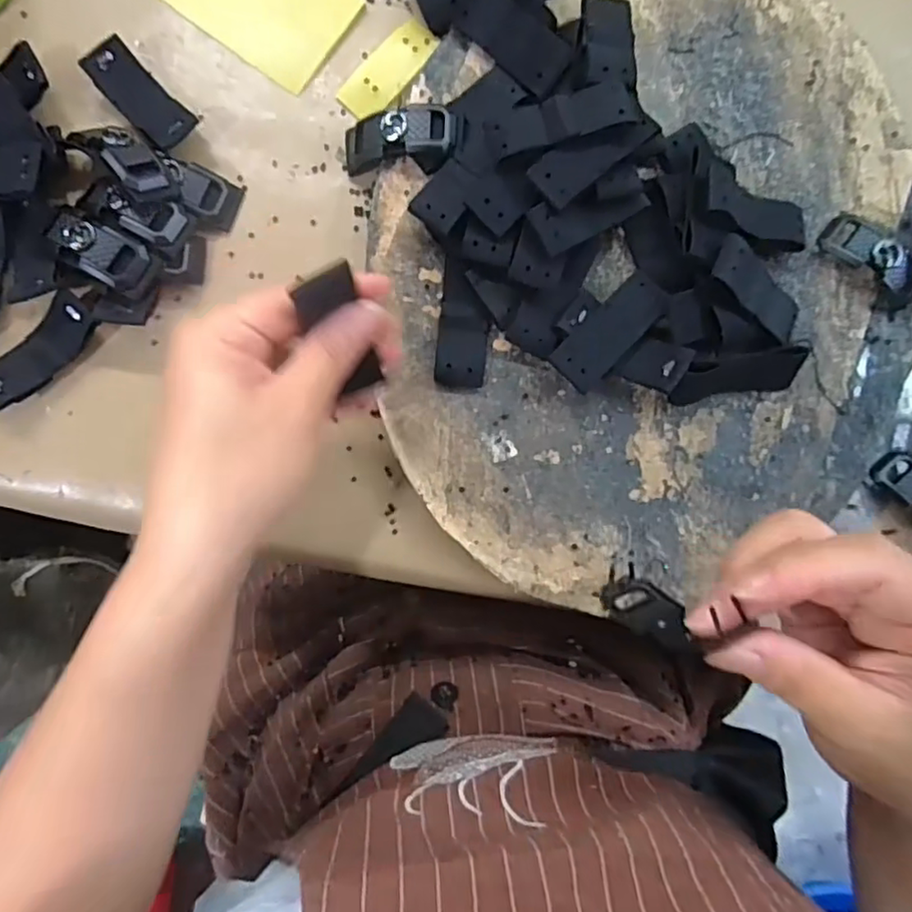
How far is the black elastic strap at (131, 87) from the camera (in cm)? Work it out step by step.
Endpoints: (91, 49), (182, 142)
Actual size: about 6.8 cm
Size in the image = sqrt((182 - 91)^2 + (142 - 49)^2) = 130 px
Focal length: about 620 px
Depth = focal length * actual size / size in the image = 620 * 6.8 / 130 = 32.4 cm
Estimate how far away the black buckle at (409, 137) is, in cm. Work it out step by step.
Endpoints: (344, 145), (458, 138)
Actual size: about 5.9 cm
Size in the image = sqrt((458 - 344)^2 + (145 - 138)^2) = 114 px
Depth = focal length * actual size / size in the image = 620 * 5.9 / 114 = 32.1 cm
